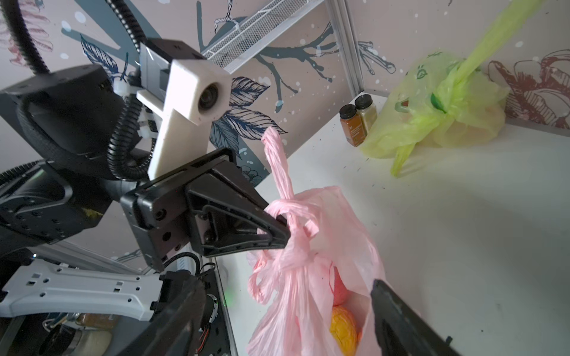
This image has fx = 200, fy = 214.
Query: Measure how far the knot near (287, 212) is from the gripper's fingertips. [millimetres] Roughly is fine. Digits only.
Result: 53
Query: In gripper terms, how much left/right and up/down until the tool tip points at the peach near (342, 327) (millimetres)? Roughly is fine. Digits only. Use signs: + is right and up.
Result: 83, -236
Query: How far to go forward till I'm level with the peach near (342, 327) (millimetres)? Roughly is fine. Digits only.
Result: 113
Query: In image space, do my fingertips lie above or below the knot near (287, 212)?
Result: below
